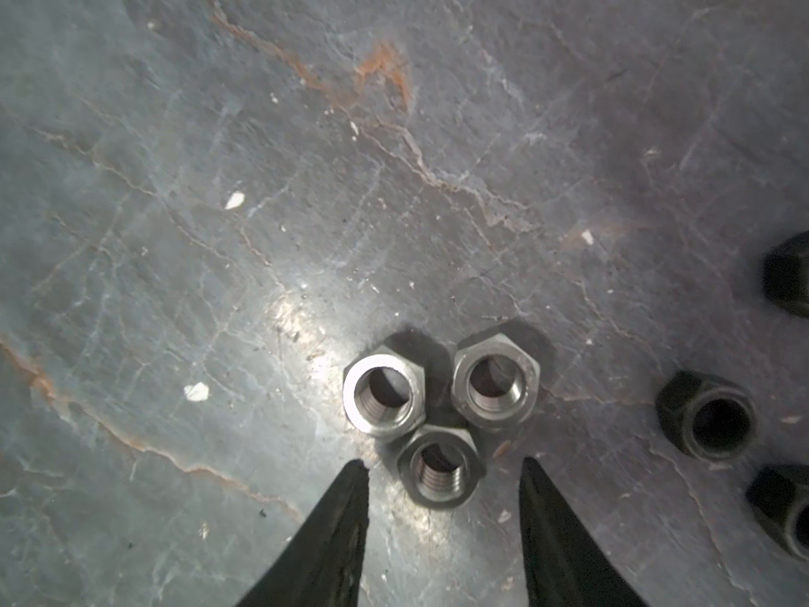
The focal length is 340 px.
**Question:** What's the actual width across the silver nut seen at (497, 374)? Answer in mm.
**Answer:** 23 millimetres.

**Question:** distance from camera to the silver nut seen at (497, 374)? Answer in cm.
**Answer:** 10.6 centimetres.

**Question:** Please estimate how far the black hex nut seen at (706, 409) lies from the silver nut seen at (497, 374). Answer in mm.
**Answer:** 61 millimetres.

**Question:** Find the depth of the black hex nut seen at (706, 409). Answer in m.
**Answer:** 0.098 metres.

